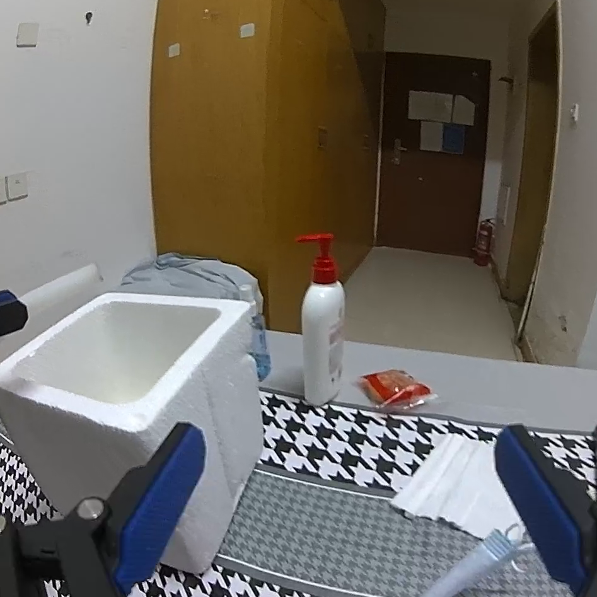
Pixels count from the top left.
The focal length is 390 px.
At full length, the small red packet at (391, 390) measures close to 82 millimetres.
For the small red packet at (391, 390) versus the foam box at (87, 401), the deeper object is the small red packet.
